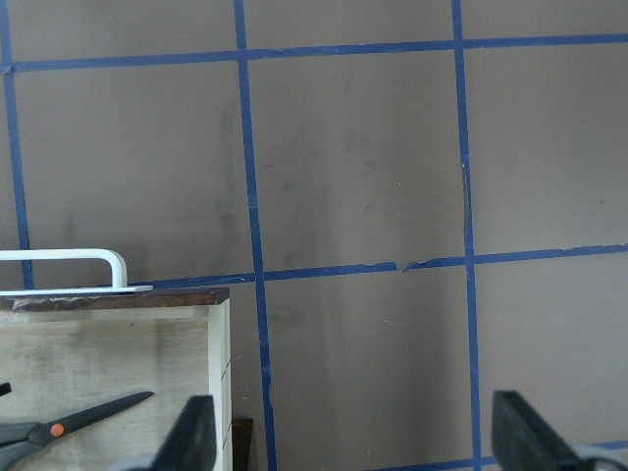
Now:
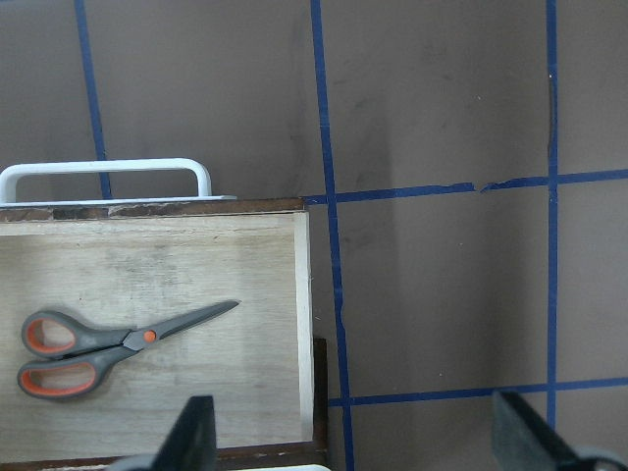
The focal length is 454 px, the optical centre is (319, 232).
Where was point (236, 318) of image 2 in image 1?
[151, 408]
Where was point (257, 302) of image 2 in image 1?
[173, 391]
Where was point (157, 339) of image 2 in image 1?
[66, 432]
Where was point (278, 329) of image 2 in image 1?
hidden
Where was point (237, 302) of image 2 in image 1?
[152, 392]
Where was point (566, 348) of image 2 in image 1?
[489, 423]
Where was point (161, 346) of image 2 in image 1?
[70, 440]
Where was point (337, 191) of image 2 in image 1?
[265, 270]
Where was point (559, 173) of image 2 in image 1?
[475, 253]
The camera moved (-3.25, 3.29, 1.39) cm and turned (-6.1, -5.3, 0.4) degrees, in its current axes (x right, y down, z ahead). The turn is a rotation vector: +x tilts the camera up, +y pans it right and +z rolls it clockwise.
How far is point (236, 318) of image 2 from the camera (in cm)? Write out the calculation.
Match in image 1: (151, 408)
Lens distortion: small
Without the rotation = (151, 408) rotated by (6.1, 5.3, -0.4) degrees = (203, 351)
Shift in x = 203 - 236 = -33 px
Pixels from centre = 203 - 319 = -116 px
Depth = (focal length * move right - pixels from centre * move ahead) / shift = (454 * (-3.25) - (-116) * 1.39) / (-33) = (-1475.5 - (-161.24)) / (-33) = -1314.26 / (-33) = 39.8 cm
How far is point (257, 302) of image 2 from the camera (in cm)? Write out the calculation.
Match in image 1: (173, 391)
Lens distortion: small
Without the rotation = (173, 391) rotated by (6.1, 5.3, -0.4) degrees = (223, 336)
Shift in x = 223 - 257 = -34 px
Pixels from centre = 223 - 319 = -96 px
Depth = (focal length * move right - pixels from centre * move ahead) / shift = (454 * (-3.25) - (-96) * 1.39) / (-34) = (-1475.5 - (-133.44)) / (-34) = -1342.06 / (-34) = 39.5 cm
